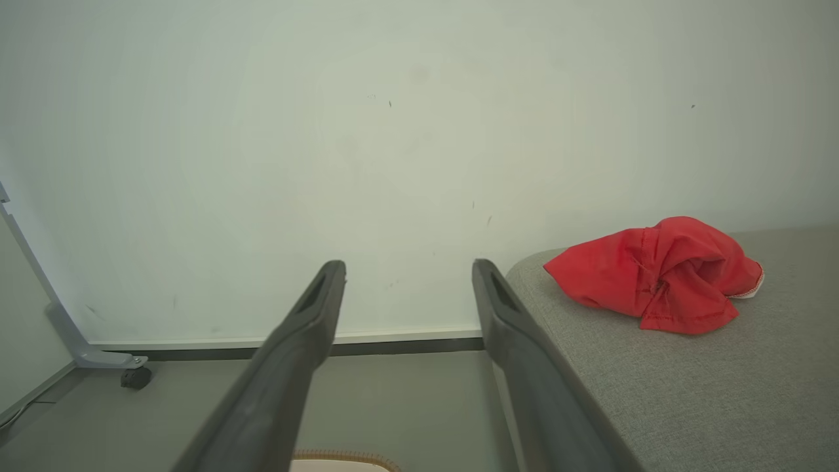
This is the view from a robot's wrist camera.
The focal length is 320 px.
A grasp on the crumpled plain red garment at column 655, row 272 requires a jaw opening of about 11.1 cm.
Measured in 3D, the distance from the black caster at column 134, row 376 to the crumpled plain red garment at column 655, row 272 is 107.3 cm.
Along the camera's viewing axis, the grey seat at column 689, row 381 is 26.7 cm out.
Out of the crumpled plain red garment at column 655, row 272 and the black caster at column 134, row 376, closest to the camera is the crumpled plain red garment.
